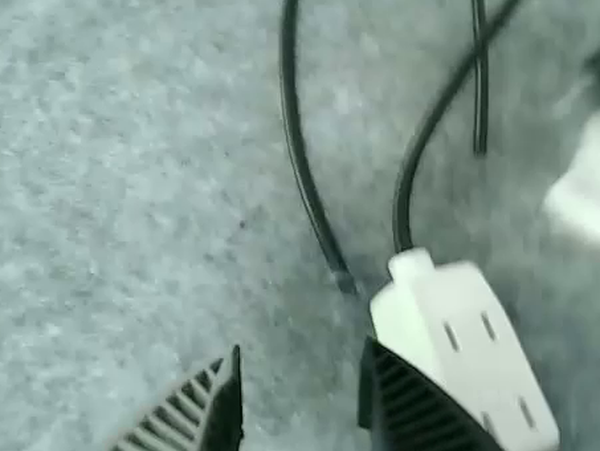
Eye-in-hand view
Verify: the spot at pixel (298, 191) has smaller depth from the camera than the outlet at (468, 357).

no

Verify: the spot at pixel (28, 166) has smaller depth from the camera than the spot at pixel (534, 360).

no

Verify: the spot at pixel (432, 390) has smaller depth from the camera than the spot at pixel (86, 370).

yes

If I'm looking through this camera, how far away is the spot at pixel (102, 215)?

~7.2 inches

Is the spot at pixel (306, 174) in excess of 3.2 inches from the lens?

yes

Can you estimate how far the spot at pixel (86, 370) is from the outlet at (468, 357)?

~4.2 inches

